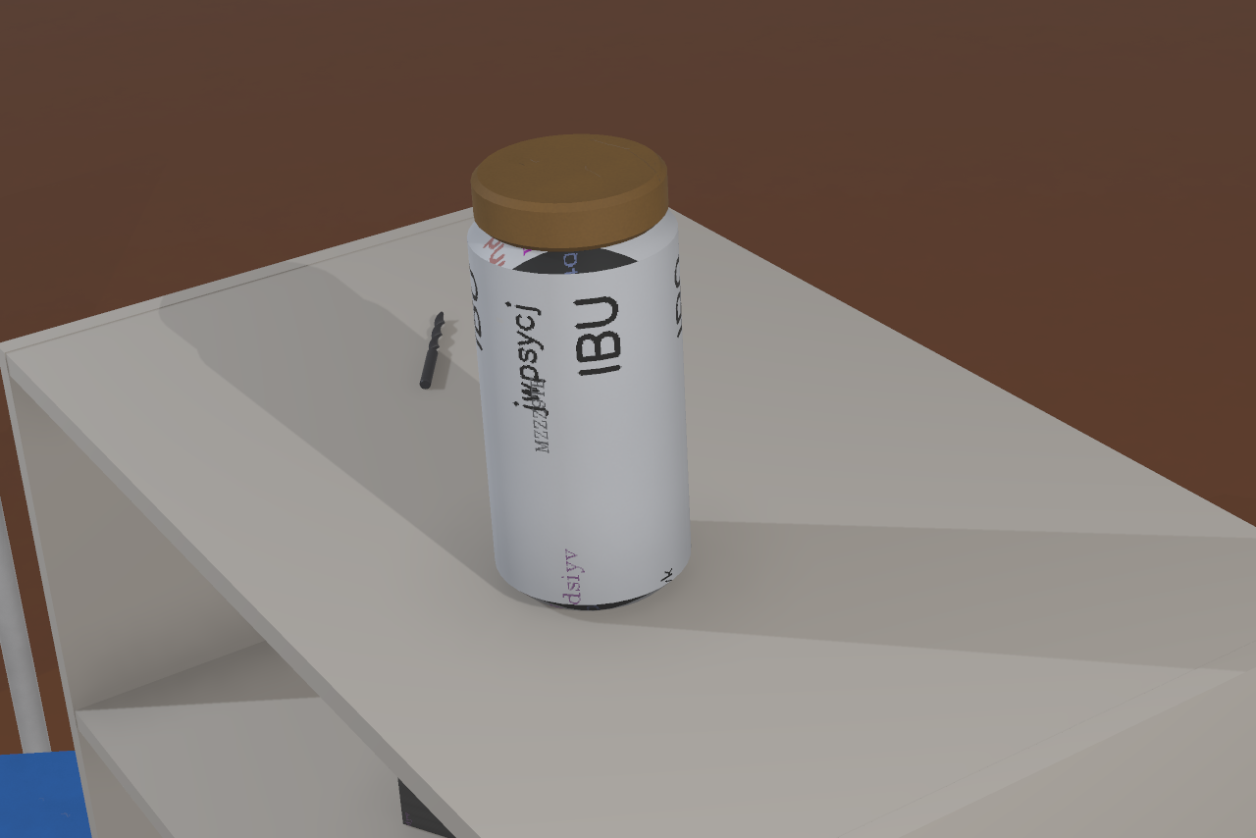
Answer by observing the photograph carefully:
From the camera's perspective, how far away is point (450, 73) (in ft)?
14.64

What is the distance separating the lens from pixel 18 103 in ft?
14.52

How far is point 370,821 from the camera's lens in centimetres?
91.4

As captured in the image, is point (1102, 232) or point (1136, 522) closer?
point (1136, 522)

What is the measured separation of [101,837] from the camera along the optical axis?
1.02 metres

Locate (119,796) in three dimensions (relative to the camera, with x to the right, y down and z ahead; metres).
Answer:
(-0.222, 0.165, 1.020)

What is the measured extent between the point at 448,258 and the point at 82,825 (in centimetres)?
42.3

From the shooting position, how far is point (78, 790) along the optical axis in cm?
124.0

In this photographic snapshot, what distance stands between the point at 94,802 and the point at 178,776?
87 mm

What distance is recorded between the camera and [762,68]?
440.2 cm

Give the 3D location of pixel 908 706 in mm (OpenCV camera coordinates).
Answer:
(81, 83, 675)

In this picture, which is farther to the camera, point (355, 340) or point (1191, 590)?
point (355, 340)

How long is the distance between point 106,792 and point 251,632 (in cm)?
9.3

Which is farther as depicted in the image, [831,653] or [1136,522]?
[1136,522]

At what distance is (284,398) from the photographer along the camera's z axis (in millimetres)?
865

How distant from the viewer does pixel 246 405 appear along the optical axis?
33.93 inches

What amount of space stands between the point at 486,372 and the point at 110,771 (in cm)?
39.7
